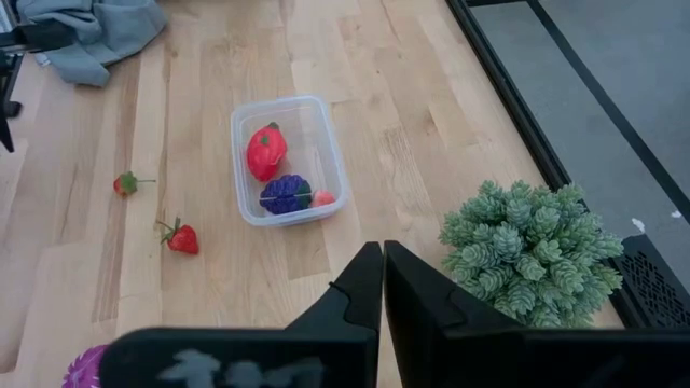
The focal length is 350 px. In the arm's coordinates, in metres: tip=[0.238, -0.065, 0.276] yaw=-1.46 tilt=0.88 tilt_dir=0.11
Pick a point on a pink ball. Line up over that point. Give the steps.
Pink ball: at (90, 359)
Going straight down, the gripper lands at: (357, 354)
Gap right in the picture ≈ -0.247 m
Gap up in the picture ≈ -0.011 m
Picture right, in the arm's axes = (cos(yaw), sin(yaw)) = (cos(-1.46), sin(-1.46)) = (0.111, -0.994)
Picture up, in the arm's axes = (-sin(yaw), cos(yaw)) = (0.994, 0.111)
Move = gap right × picture right + gap up × picture up = -0.247 × (0.111, -0.994) + (-0.011) × (0.994, 0.111) = (-0.038, 0.244) m
New position = tip + move = (0.238, -0.065) + (-0.038, 0.244) = (0.200, 0.179) m
Distance to move = √((-0.038)² + 0.244²) = 0.247 m
Lined up already (within 0.02 m)? 0.247 ≥ 0.02, so no
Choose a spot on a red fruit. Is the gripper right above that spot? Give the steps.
Red fruit: at (266, 149)
Going straight down, the gripper lands at: (357, 354)
Gap right in the picture ≈ -0.108 m
Gap up in the picture ≈ 0.221 m
Picture right, in the arm's axes = (cos(yaw), sin(yaw)) = (cos(-1.46), sin(-1.46)) = (0.111, -0.994)
Picture up, in the arm's axes = (-sin(yaw), cos(yaw)) = (0.994, 0.111)
Move = gap right × picture right + gap up × picture up = -0.108 × (0.111, -0.994) + 0.221 × (0.994, 0.111) = (0.208, 0.132) m
New position = tip + move = (0.238, -0.065) + (0.208, 0.132) = (0.446, 0.067) m
Distance to move = √(0.208² + 0.132²) = 0.246 m
Lined up (within 0.02 m)? 0.246 ≥ 0.02, so no
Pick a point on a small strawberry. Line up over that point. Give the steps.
Small strawberry: at (180, 237)
Going straight down, the gripper lands at: (357, 354)
Gap right in the picture ≈ -0.196 m
Gap up in the picture ≈ 0.115 m
Picture right, in the arm's axes = (cos(yaw), sin(yaw)) = (cos(-1.46), sin(-1.46)) = (0.111, -0.994)
Picture up, in the arm's axes = (-sin(yaw), cos(yaw)) = (0.994, 0.111)
Move = gap right × picture right + gap up × picture up = -0.196 × (0.111, -0.994) + 0.115 × (0.994, 0.111) = (0.093, 0.208) m
New position = tip + move = (0.238, -0.065) + (0.093, 0.208) = (0.331, 0.143) m
Distance to move = √(0.093² + 0.208²) = 0.228 m
Lined up already (within 0.02 m)? 0.228 ≥ 0.02, so no
